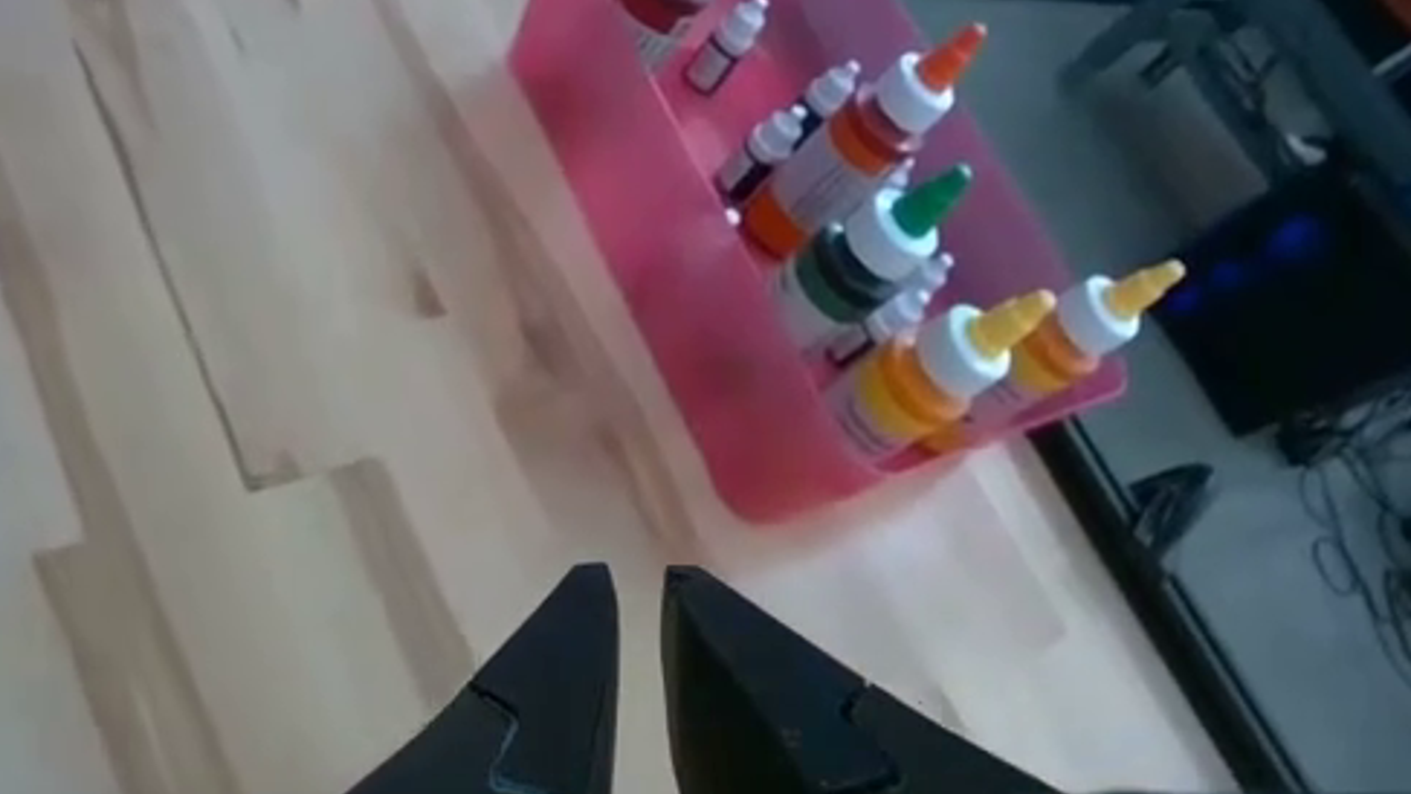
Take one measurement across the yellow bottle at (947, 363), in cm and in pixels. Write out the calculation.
Real span ~ 2.8 cm
Endpoints: (926, 325), (969, 401)
Span in pixels = sqrt((969 - 926)**2 + (401 - 325)**2) = 87 px
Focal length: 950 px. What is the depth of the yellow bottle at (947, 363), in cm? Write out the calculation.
Distance from the camera = focal length * real span / span in pixels = 950 * 2.8 / 87 = 30.6 cm
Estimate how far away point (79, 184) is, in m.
0.288
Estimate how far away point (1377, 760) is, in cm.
202.8
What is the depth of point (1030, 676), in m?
0.389
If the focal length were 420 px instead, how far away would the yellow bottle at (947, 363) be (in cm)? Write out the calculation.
Distance from the camera = focal length * real span / span in pixels = 420 * 2.8 / 87 = 13.5 cm
